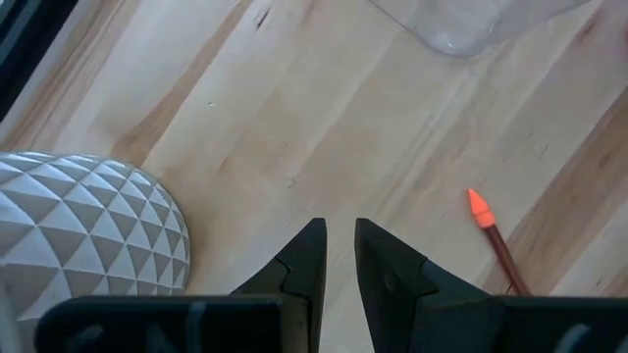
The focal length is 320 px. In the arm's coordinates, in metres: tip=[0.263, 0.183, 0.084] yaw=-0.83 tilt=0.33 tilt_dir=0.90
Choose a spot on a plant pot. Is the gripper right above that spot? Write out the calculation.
Plant pot: pixel (89, 226)
Going straight down, the gripper lands at: (340, 206)
Gap right in the image ≈ -0.101 m
Gap up in the image ≈ 0.000 m
Image right, in the arm's axes = (cos(yaw), sin(yaw)) = (cos(-0.83), sin(-0.83)) = (0.675, -0.738)
Image up, in the arm's axes = (-sin(yaw), cos(yaw)) = (0.738, 0.675)
Move = gap right × image right + gap up × image up = -0.101 × (0.675, -0.738) + 0.000 × (0.738, 0.675) = (-0.068, 0.075) m
Target = tip + move = (0.263, 0.183) + (-0.068, 0.075) = (0.195, 0.258) m
Distance to move = √((-0.068)² + 0.075²) = 0.101 m
Lined up (within 0.02 m)? 0.101 ≥ 0.02, so no
